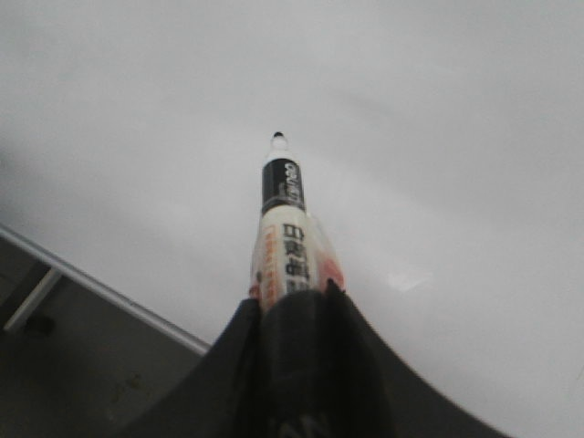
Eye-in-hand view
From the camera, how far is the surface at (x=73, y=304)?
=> 1157 millimeters
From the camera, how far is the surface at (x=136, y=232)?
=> 415 millimeters
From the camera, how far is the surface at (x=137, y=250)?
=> 425 millimeters
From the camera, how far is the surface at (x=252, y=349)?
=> 88 millimeters
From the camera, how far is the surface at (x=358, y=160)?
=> 281 millimeters
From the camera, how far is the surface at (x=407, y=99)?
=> 256 millimeters
